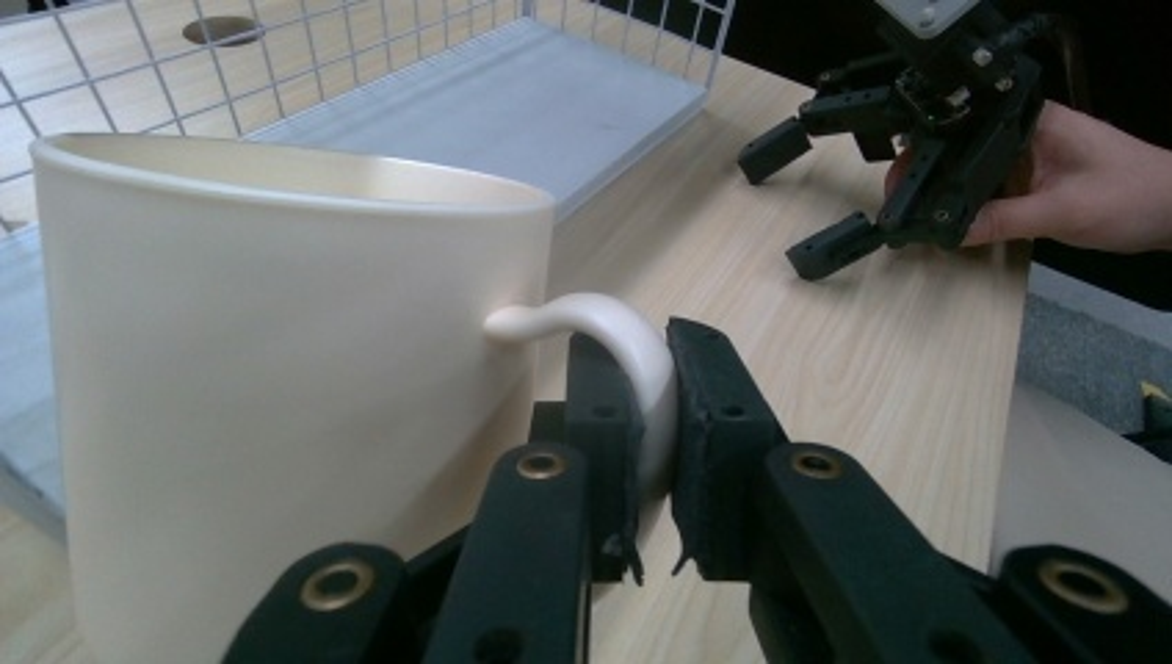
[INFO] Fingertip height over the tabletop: 11 centimeters
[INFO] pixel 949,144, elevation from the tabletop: 7 centimeters
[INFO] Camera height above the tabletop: 19 centimeters
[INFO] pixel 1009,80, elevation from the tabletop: 10 centimeters
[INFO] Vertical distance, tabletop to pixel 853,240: 3 centimeters
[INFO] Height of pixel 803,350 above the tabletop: 0 centimeters
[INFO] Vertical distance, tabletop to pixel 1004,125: 9 centimeters
